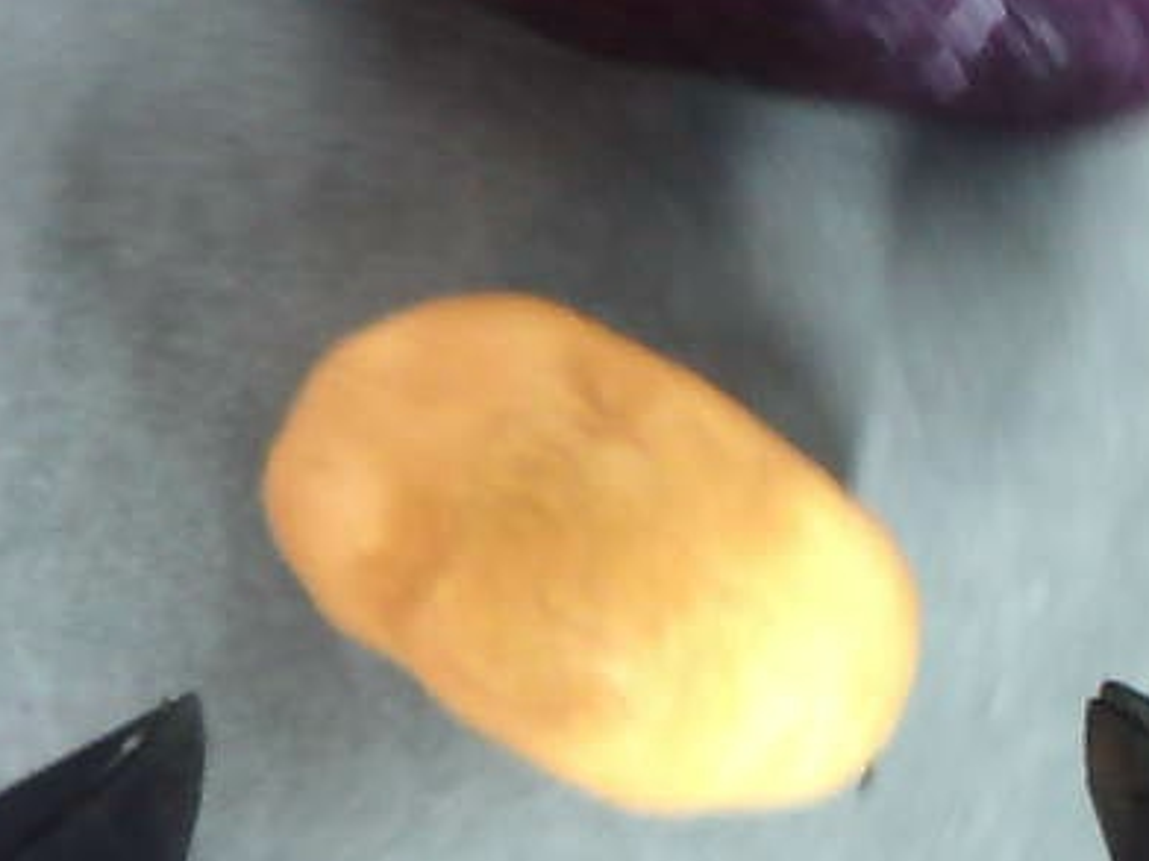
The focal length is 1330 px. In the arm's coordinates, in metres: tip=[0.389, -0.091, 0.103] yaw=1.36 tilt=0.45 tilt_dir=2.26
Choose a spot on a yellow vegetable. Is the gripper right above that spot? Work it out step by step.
Yellow vegetable: pixel (636, 592)
Going straight down, the gripper lands at: (566, 676)
Error right in the image ≈ 0.008 m
Error up in the image ≈ 0.010 m
Image right, in the arm's axes = (cos(yaw), sin(yaw)) = (cos(1.36), sin(1.36)) = (0.209, 0.978)
Image up, in the arm's axes = (-sin(yaw), cos(yaw)) = (-0.978, 0.209)
Move = error right × image right + error up × image up = 0.008 × (0.209, 0.978) + 0.010 × (-0.978, 0.209) = (-0.008, 0.010) m
Goal = tip + move = (0.389, -0.091) + (-0.008, 0.010) = (0.381, -0.081) m
Distance to move = √((-0.008)² + 0.010²) = 0.013 m
Lined up (within 0.02 m)? 0.013 < 0.02, so yes
